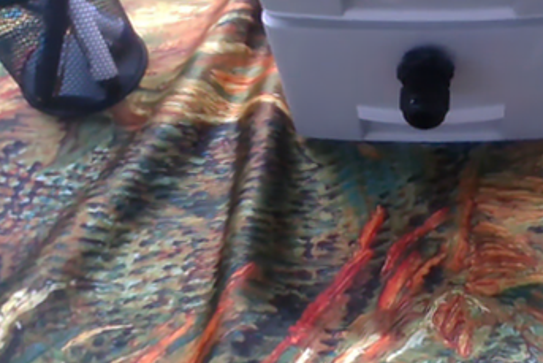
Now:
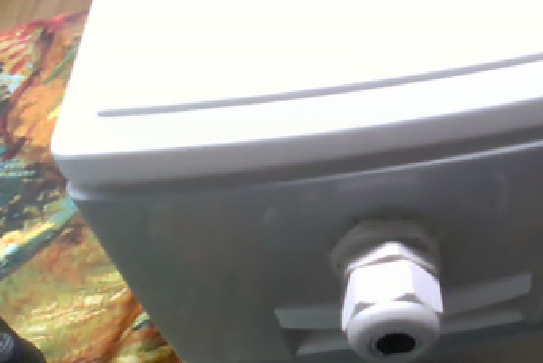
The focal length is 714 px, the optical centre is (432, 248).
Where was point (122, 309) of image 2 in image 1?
[207, 18]
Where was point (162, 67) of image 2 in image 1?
out of view
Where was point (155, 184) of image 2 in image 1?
out of view
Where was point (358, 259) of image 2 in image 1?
out of view
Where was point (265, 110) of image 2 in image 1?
out of view
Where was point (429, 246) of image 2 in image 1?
out of view
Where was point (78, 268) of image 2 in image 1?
out of view
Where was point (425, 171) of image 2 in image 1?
out of view
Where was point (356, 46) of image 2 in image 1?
out of view
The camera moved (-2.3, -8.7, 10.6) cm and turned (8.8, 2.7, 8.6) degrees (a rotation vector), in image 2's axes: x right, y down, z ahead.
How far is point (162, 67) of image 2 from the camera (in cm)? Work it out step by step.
Match in image 1: out of view, so can't triangulate
Depth by eye ≈ 19.6 cm
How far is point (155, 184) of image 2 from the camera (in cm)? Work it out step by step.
Match in image 1: out of view, so can't triangulate
Depth by eye ≈ 18.5 cm
